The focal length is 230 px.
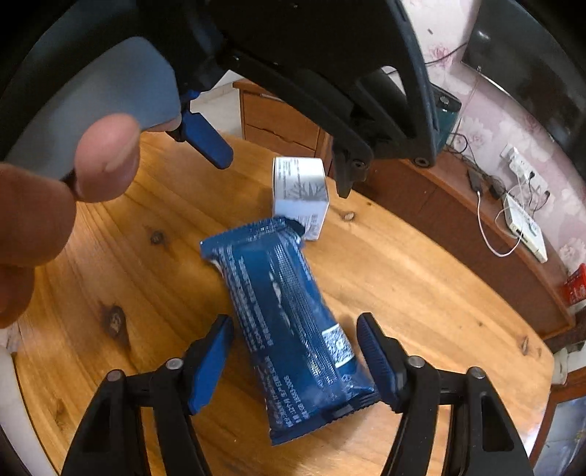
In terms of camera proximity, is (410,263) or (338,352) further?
(410,263)

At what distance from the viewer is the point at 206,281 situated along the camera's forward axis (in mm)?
127

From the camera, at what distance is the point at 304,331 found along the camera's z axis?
0.340 ft

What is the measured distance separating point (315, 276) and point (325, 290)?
0.010 meters

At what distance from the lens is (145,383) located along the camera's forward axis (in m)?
0.063

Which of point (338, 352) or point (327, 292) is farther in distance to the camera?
point (327, 292)

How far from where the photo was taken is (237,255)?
0.121m

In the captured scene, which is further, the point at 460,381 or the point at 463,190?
the point at 463,190

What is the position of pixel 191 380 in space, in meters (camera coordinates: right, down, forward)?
(-0.037, 0.045, 0.066)

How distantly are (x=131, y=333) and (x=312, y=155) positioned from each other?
899mm

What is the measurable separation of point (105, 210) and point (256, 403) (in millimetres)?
202

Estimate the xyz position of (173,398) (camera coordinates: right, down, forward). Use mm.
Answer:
(-40, 47, 55)

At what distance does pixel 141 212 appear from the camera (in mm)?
149

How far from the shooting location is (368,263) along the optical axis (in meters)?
0.137

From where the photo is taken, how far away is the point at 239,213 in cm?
15.2

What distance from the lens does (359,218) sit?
153 millimetres

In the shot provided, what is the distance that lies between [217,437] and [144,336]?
0.072 metres
